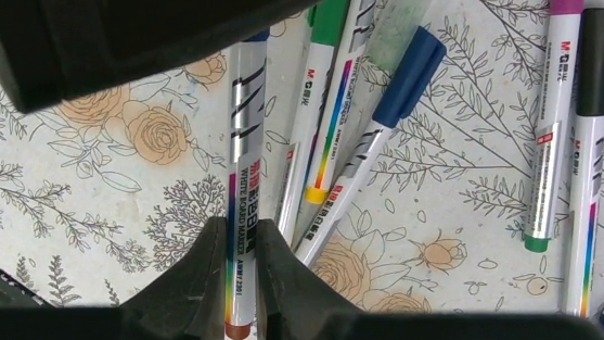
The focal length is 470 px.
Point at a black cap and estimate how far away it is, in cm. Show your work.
Location: (600, 17)
Edges: (590, 115), (601, 9)
Size in the image = sqrt((601 - 590)^2 + (115 - 9)^2) = 107 px
Actual size ≈ 4.0 cm
Distance from the camera = focal length * actual size / size in the image = 470 * 4.0 / 107 = 17.6 cm
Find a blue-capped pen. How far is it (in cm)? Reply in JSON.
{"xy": [424, 55], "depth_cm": 18.6}
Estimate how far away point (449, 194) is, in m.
0.211
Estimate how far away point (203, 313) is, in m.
0.075
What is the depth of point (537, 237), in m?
0.202
